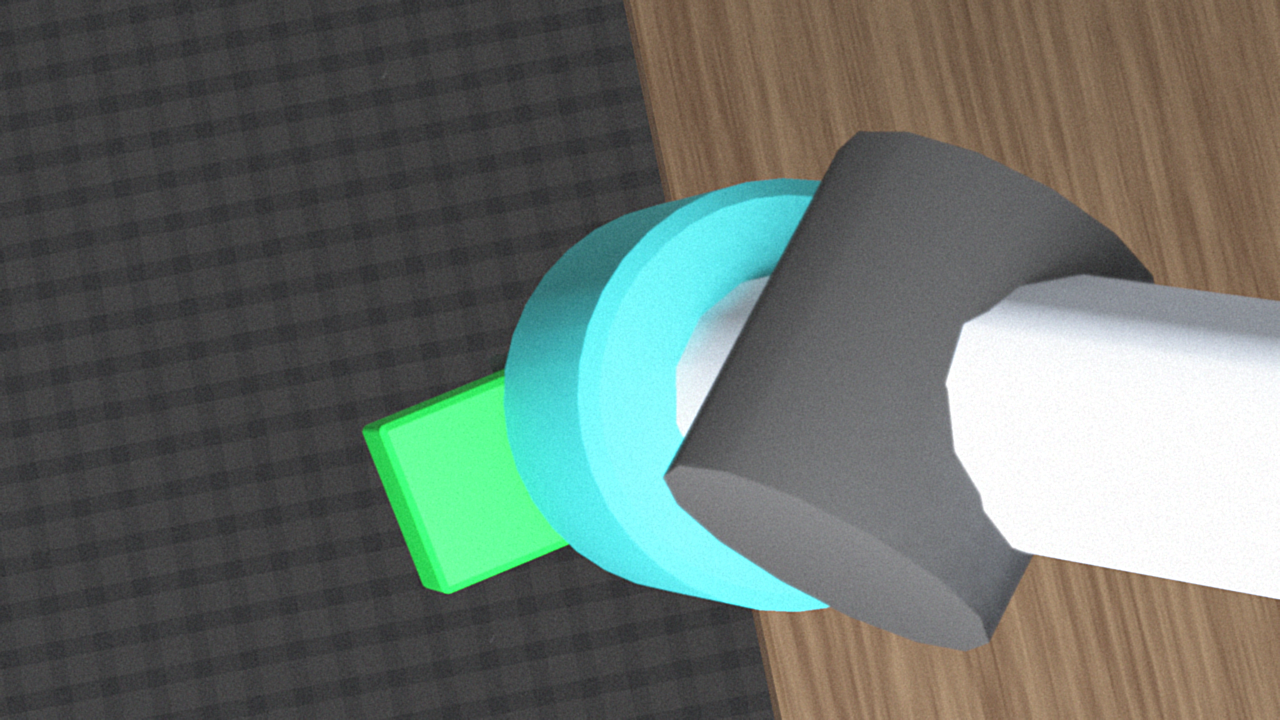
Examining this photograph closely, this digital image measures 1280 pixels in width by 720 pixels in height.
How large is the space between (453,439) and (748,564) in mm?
88

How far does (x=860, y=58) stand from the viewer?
105.6 centimetres

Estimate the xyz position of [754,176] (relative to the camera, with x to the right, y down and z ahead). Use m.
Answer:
(0.031, -0.050, 1.046)

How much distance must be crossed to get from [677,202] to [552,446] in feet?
0.154

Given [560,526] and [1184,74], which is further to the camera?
[1184,74]

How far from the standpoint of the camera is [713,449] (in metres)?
0.543

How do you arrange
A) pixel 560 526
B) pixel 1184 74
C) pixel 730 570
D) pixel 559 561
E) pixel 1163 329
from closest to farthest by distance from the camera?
pixel 1163 329 → pixel 730 570 → pixel 560 526 → pixel 1184 74 → pixel 559 561

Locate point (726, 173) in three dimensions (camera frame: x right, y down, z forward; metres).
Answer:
(0.024, -0.051, 1.046)

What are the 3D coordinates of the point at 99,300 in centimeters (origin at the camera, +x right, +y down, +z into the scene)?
(-25.5, -2.8, 179.7)

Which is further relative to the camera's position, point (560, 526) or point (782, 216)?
point (560, 526)

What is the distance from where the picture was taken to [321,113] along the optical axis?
1.823 m

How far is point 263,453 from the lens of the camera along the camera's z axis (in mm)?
1775

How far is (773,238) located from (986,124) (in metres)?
0.428

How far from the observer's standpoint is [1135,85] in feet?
3.456

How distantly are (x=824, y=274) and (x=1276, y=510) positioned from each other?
77mm

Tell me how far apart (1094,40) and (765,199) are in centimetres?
44.4

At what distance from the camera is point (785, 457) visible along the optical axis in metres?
0.535

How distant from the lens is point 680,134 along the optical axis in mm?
1050

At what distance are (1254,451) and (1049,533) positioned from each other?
0.038 m

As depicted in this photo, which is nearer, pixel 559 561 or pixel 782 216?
pixel 782 216

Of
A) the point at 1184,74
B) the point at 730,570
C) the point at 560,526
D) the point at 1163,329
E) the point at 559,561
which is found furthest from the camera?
the point at 559,561

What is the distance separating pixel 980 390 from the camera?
0.533m

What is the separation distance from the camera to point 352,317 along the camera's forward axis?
179.4cm
